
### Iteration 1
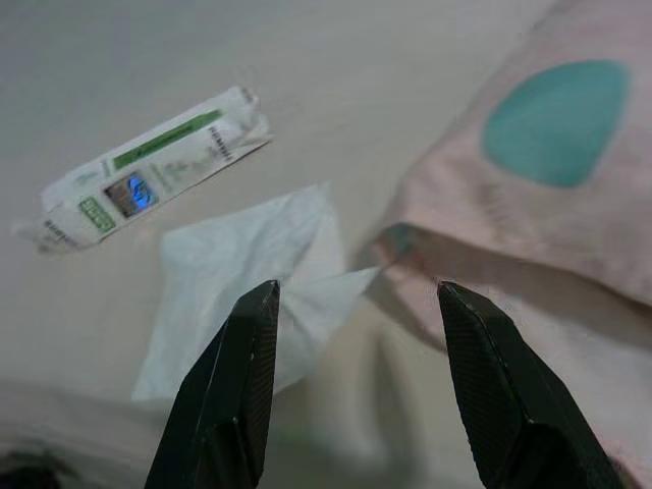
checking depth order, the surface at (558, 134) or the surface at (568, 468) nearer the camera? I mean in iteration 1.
The surface at (568, 468).

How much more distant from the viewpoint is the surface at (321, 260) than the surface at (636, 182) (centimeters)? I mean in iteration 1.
8.3 cm.


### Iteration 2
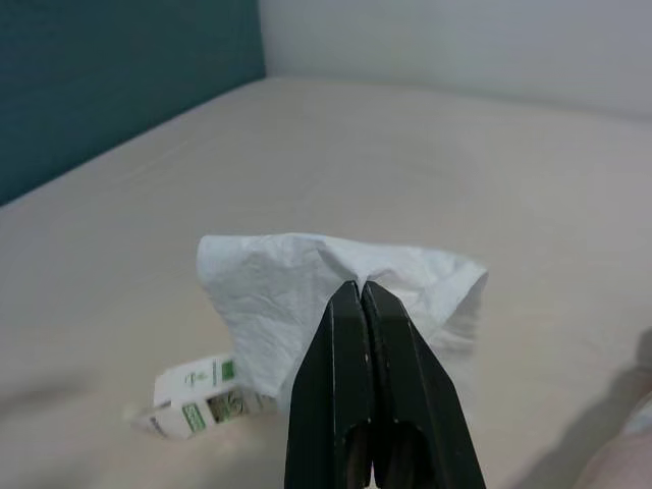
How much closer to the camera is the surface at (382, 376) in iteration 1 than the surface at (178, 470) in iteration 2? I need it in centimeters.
9.2 cm.

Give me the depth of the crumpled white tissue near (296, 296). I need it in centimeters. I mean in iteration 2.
12.9 cm.

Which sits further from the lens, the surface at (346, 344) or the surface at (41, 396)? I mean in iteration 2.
The surface at (41, 396).

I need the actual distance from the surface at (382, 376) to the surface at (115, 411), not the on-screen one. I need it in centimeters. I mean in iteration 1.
12.6 cm.

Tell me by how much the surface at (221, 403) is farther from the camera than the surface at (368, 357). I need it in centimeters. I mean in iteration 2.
19.9 cm.

